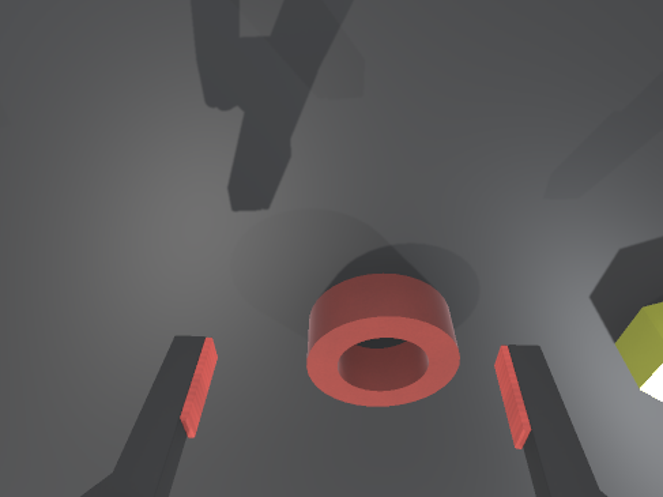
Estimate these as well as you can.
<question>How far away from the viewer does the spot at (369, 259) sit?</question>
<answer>Maybe 16.0 centimetres.</answer>
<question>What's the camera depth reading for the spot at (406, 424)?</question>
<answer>Close to 23.3 centimetres.</answer>
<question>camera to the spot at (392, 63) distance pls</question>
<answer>Maybe 11.5 centimetres.</answer>
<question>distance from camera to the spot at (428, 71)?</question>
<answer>11.6 centimetres or so.</answer>
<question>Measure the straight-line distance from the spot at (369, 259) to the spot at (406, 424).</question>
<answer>I get 11.2 centimetres.</answer>
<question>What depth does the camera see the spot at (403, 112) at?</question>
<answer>The camera is 12.3 centimetres from the spot at (403, 112).</answer>
